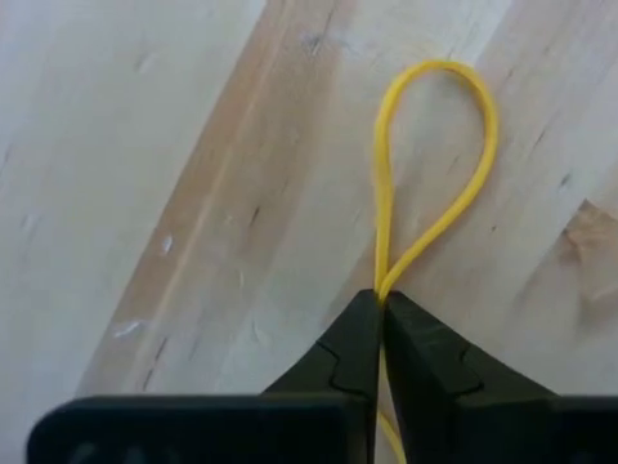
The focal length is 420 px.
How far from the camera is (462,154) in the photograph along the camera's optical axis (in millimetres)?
100

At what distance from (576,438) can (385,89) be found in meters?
0.08

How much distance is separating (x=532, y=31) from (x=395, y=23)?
0.104ft

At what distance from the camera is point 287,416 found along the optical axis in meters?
0.04

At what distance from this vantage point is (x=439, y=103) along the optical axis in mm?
98

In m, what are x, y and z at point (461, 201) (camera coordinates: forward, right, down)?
(0.102, 0.038, -0.008)

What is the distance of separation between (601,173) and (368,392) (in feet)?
0.27

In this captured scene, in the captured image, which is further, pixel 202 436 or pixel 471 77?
pixel 471 77

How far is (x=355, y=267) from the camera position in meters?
0.11

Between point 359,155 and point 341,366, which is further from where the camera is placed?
point 359,155

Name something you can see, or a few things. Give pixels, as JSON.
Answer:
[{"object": "yellow rubber band", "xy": [433, 169]}]

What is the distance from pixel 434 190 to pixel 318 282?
0.126 feet

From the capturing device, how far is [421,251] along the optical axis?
0.11m

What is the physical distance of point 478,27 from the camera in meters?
0.09

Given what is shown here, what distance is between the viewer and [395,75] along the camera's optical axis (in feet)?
0.32

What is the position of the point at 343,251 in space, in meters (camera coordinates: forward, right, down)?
(0.108, 0.009, 0.005)

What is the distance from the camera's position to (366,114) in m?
0.10

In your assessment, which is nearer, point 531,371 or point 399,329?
point 399,329
